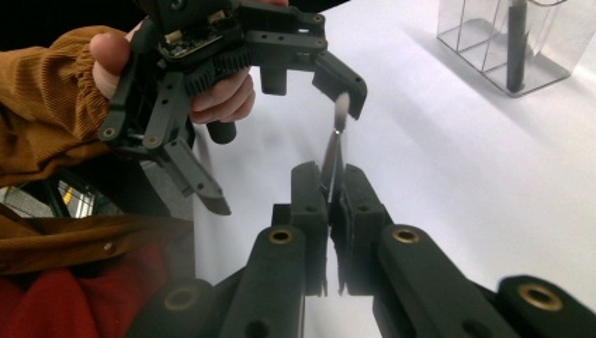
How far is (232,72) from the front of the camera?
7.85 inches

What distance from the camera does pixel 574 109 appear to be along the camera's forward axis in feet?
0.82

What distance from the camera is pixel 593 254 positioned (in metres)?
0.19

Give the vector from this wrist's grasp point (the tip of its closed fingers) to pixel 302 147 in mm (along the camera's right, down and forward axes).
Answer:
(-3, -28, 196)

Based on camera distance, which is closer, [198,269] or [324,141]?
[198,269]

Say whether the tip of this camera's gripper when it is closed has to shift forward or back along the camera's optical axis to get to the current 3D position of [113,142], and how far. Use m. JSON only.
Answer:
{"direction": "forward", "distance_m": 0.034}

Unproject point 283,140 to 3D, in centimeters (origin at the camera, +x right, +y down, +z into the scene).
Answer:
(-1.5, -3.0, 32.2)

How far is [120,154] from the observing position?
5.98 inches

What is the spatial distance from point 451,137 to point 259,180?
0.591ft

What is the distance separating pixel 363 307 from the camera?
208mm

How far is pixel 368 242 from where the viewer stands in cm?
7.6

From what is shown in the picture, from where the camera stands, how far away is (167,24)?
162 millimetres

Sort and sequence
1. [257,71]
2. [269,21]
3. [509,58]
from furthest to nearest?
[257,71], [509,58], [269,21]

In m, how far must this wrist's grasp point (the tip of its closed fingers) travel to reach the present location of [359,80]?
0.09

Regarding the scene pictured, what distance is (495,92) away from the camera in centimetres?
28.3

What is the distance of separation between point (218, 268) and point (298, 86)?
0.22 m

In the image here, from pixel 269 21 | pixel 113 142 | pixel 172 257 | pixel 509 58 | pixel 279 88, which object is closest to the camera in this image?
pixel 113 142

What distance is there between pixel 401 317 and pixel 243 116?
0.19 m

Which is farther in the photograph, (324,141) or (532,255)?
(324,141)

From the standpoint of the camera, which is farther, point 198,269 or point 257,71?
point 257,71

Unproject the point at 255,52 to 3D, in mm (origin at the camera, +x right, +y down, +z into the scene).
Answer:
(-25, -70, 184)

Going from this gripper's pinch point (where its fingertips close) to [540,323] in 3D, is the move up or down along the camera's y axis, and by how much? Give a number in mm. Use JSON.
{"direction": "down", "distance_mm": 18}

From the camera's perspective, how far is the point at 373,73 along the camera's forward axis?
0.34m

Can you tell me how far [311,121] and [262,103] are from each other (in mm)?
76

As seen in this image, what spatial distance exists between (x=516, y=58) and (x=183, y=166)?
275 millimetres

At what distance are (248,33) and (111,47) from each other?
0.07 meters

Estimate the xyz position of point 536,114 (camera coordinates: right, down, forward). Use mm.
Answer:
(203, -46, 258)
